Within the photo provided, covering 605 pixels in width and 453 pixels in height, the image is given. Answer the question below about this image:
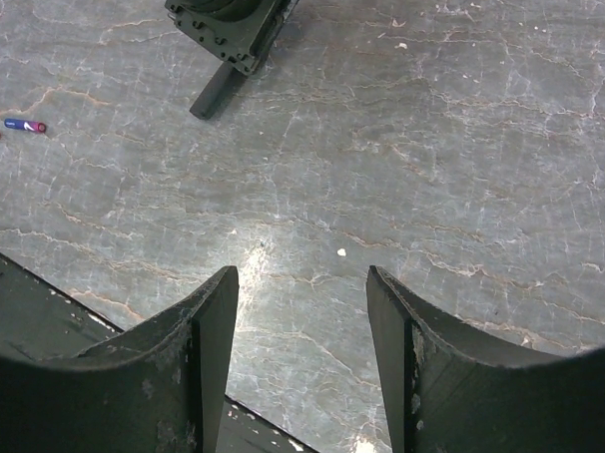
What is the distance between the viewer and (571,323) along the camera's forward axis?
0.29 m

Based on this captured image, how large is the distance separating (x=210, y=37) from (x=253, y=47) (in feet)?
0.11

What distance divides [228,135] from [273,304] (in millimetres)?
165

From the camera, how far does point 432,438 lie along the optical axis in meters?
0.08

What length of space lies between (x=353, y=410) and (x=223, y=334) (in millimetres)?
224

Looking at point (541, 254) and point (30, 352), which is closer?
point (541, 254)

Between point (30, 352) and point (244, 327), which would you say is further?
point (30, 352)

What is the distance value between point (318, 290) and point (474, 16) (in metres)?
0.29

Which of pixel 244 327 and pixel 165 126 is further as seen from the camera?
pixel 165 126

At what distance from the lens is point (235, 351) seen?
329mm

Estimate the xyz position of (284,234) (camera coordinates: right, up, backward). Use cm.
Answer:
(-1.6, -0.8, -34.4)

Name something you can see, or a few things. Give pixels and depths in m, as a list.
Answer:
- blue battery (24,125): 0.405 m

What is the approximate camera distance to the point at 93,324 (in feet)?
1.16

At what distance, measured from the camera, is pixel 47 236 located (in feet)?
1.25

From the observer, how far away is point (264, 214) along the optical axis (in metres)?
0.35

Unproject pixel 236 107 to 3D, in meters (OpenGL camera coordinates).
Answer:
(-0.064, 0.115, -0.378)

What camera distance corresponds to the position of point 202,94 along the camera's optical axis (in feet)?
1.22

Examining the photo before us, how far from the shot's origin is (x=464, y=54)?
35.2cm
